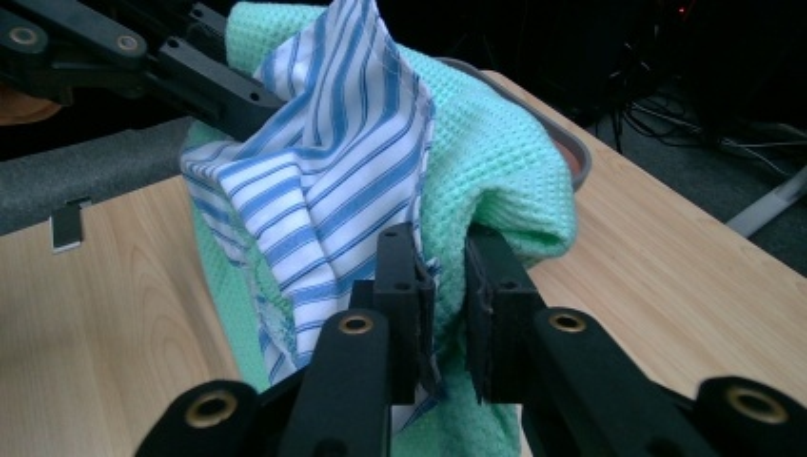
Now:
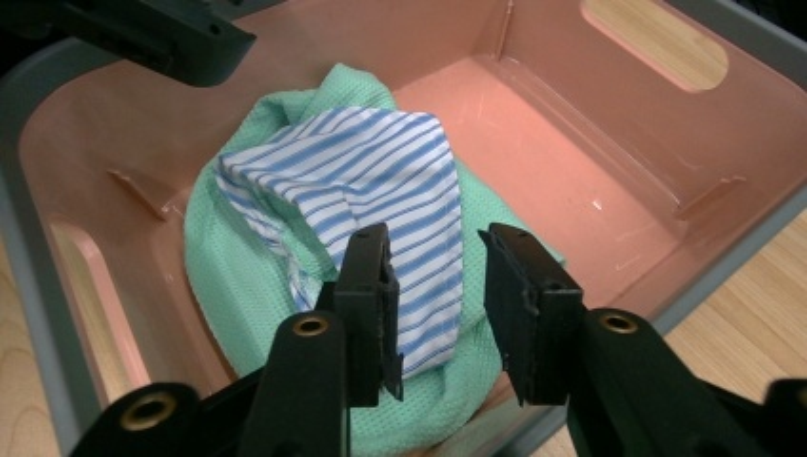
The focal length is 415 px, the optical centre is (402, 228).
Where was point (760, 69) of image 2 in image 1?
[555, 143]
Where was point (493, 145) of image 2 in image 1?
hidden
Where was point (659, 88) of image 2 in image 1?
hidden
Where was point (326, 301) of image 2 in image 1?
on the gripper
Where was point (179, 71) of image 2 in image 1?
moved
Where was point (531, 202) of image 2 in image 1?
hidden
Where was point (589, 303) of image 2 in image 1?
hidden
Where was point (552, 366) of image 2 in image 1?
on the gripper
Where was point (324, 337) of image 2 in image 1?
on the gripper
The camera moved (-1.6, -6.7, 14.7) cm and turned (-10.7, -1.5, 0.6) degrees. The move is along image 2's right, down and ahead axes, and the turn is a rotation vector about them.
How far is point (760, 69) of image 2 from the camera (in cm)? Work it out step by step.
Same point in image 1: (555, 143)
Lens distortion: small
With the camera's turn undone = (555, 143) rotated by (10.7, 1.5, -0.6) degrees = (576, 55)
Shift in x = 576 - 760 = -184 px
Pixels from centre = 576 - 402 = 174 px
Depth = (focal length × move right - pixels from centre × move ahead) / shift = (415 × (-1.6) - 174 × 14.7) / (-184) = (-664 - 2557.8) / (-184) = -3221.8 / (-184) = 17.5 cm
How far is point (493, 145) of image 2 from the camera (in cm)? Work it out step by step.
Same point in image 1: hidden, so can't triangulate
Estimated depth ≈ 24.5 cm
